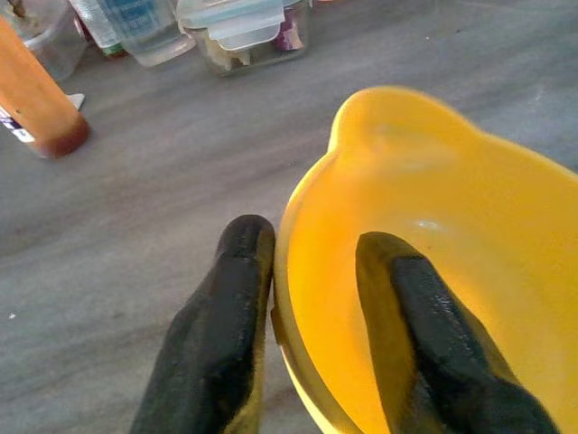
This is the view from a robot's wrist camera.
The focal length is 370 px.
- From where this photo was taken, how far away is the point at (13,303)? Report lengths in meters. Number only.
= 0.223
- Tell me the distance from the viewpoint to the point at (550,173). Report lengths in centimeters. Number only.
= 12.3
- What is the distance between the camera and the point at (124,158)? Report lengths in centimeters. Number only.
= 28.7
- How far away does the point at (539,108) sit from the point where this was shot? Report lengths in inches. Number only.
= 8.8
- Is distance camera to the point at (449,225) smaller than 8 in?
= Yes
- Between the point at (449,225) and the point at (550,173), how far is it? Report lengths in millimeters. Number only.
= 40
